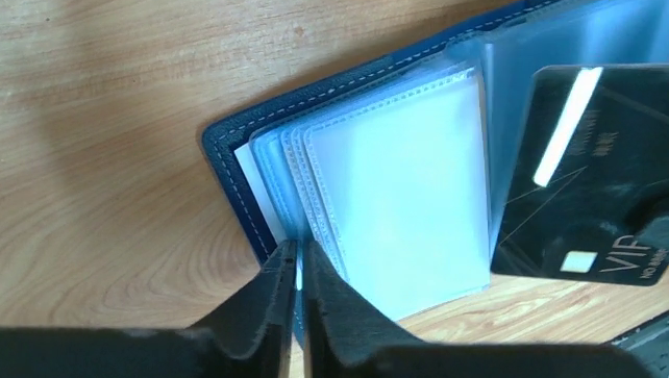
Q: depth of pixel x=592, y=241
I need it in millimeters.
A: ~152 mm.
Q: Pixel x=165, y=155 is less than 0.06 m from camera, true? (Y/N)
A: N.
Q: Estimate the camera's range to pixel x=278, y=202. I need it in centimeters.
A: ~13.3 cm.
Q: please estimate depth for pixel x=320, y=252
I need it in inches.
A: ~5.1 in.
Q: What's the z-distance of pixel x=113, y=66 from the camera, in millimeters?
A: ~104 mm.
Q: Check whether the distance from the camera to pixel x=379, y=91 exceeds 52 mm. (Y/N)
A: Y.
